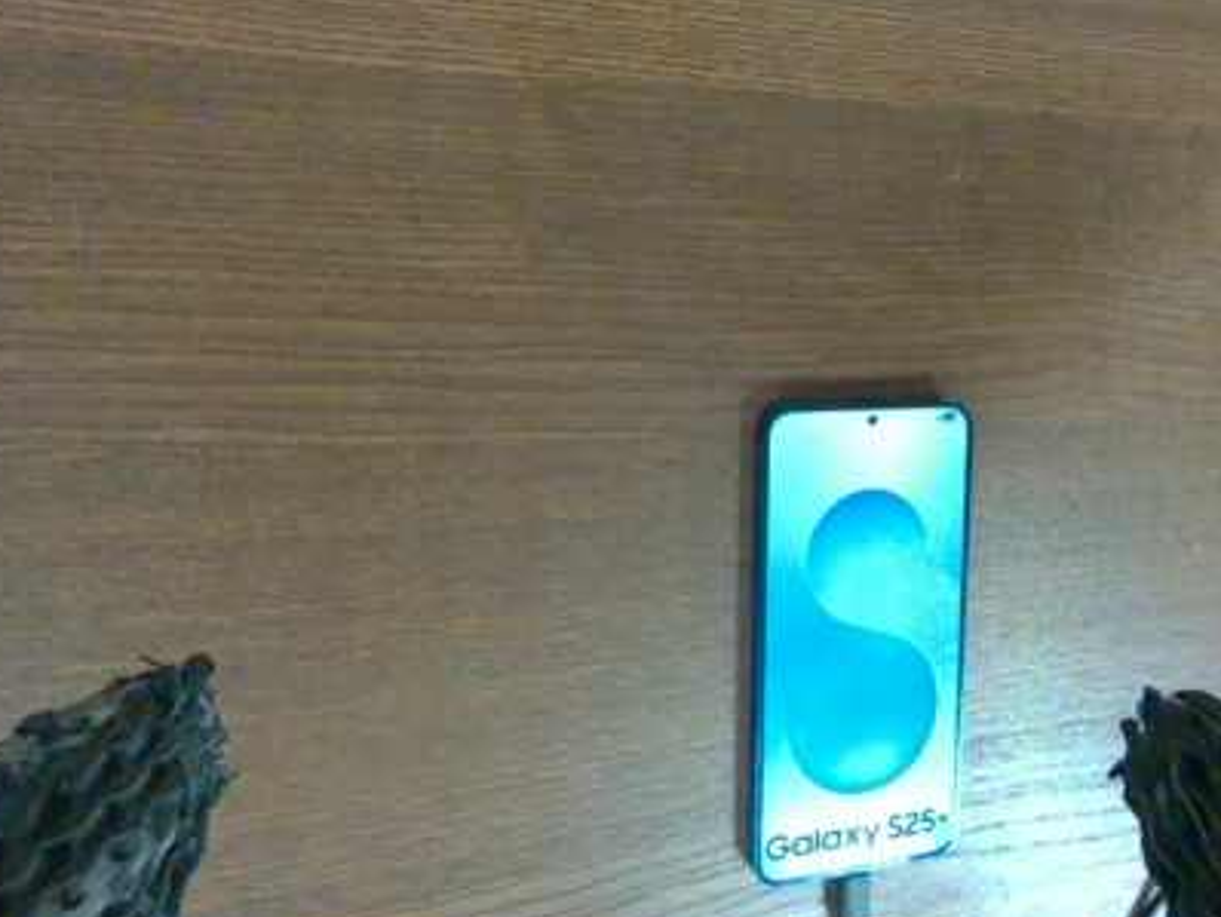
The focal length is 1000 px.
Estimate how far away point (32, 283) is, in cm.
24.8
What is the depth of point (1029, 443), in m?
0.354
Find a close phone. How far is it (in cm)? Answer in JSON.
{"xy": [863, 464], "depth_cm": 32.0}
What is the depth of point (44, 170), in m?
0.247
